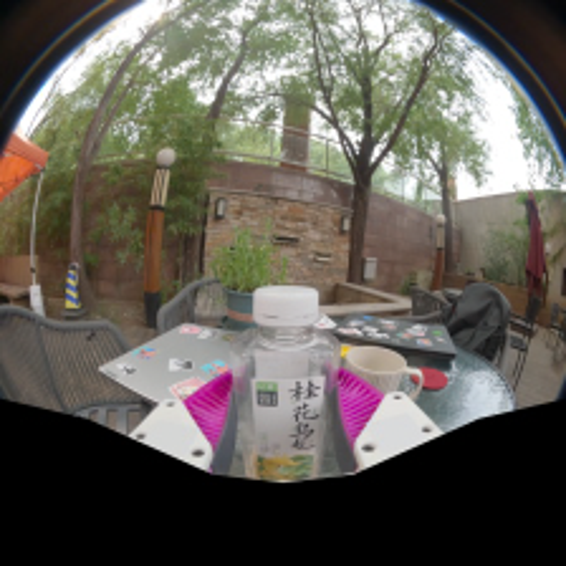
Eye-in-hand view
Let me know the depth of the surface at (440, 367). Answer in m.

0.40 metres

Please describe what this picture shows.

A gripper with magenta fingers is positioned around a clear plastic bottle with a white cap at an outdoor table holding sticker-covered laptops and a mug, with chairs, trees and a stone wall beyond.

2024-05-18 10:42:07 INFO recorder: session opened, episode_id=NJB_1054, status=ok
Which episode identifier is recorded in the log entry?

NJB_1054

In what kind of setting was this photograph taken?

An outdoor patio or courtyard

Is it the surface at (231, 155) or the surface at (266, 390) that's farther from the camera?

The surface at (231, 155)

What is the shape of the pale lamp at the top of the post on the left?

The lamp is round, like a globe.

